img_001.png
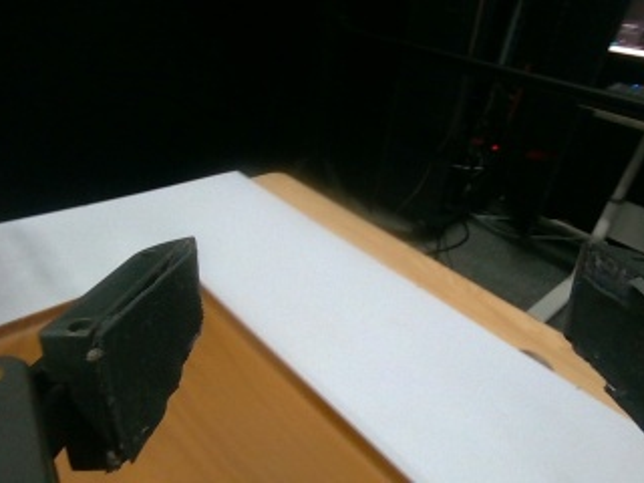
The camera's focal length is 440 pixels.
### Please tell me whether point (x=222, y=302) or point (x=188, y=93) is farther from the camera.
point (x=188, y=93)

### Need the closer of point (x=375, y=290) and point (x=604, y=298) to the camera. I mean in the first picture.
point (x=604, y=298)

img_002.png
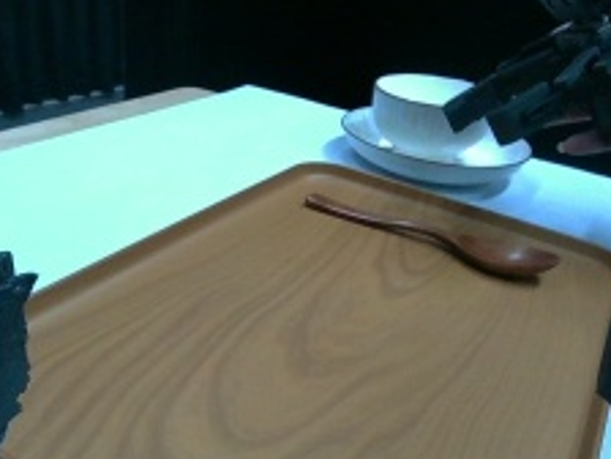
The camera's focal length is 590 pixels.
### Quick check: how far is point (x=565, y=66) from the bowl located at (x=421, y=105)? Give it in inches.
5.1

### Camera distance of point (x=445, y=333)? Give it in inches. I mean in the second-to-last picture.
18.8

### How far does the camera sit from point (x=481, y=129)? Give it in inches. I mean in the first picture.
81.2

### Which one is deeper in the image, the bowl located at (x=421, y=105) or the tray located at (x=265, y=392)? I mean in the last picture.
bowl

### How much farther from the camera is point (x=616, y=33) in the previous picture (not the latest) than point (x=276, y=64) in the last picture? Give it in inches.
8.0

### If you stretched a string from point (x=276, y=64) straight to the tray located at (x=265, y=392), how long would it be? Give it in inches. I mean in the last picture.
39.2

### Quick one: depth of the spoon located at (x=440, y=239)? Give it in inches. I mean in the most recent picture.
17.2

